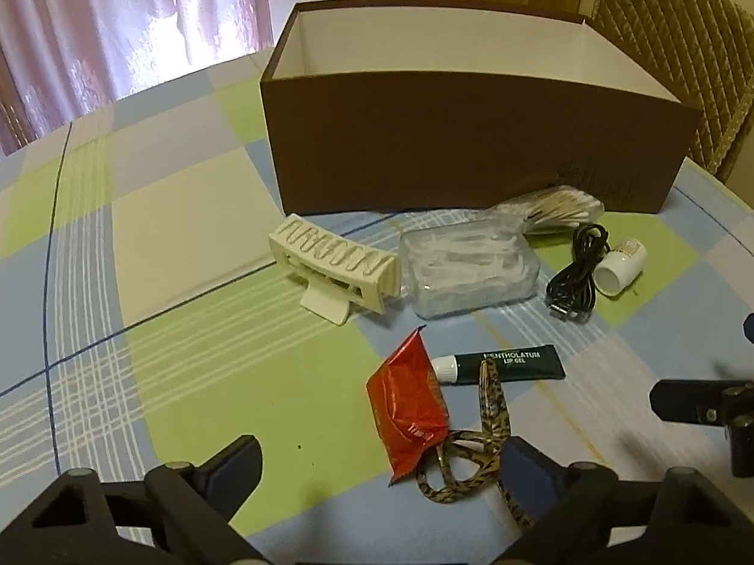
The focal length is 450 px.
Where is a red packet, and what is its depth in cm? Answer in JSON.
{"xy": [408, 407], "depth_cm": 21.4}
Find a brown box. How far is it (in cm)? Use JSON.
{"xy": [395, 103], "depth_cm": 27.0}
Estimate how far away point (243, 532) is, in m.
0.209
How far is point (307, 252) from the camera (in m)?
0.268
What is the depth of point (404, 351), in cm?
22.3
